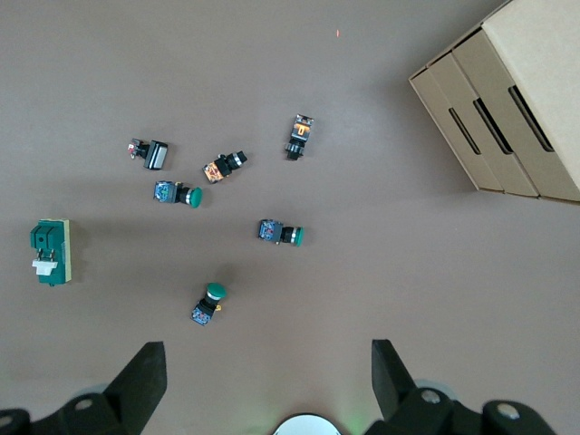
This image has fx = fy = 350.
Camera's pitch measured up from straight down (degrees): 9
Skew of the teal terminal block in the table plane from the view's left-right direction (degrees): 87
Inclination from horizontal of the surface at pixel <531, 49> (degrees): 1
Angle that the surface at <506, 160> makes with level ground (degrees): 90
